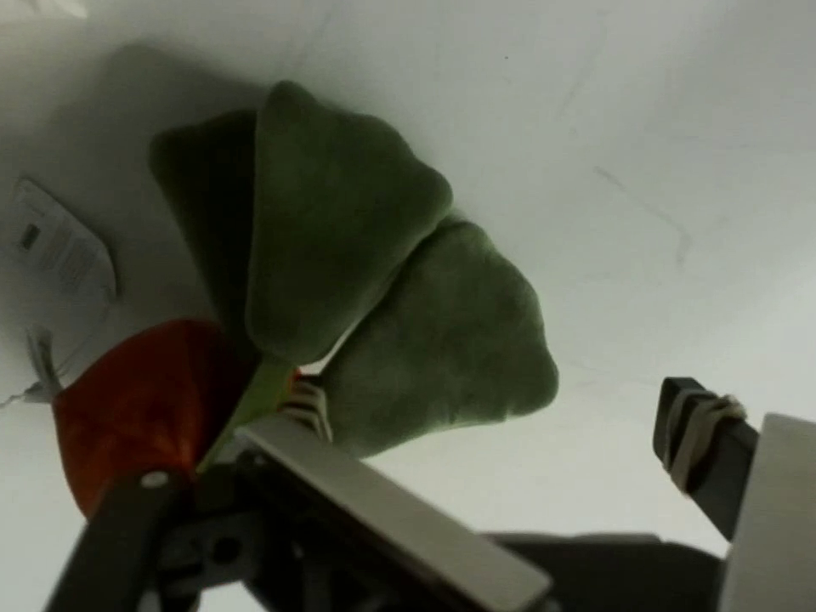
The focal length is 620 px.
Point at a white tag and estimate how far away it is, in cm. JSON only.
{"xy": [42, 236], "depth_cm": 24.3}
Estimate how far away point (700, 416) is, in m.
0.141
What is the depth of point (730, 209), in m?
0.190
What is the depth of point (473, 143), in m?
0.199
